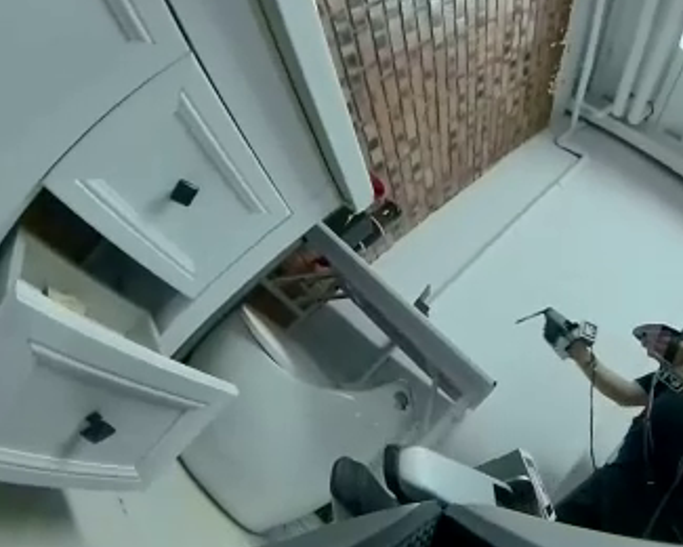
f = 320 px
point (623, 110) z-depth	136.5 cm
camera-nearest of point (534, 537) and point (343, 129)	Point (534, 537)
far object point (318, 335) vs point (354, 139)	Point (318, 335)
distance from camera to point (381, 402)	75.2 cm
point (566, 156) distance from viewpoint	156.4 cm
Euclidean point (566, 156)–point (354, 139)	172.0 cm
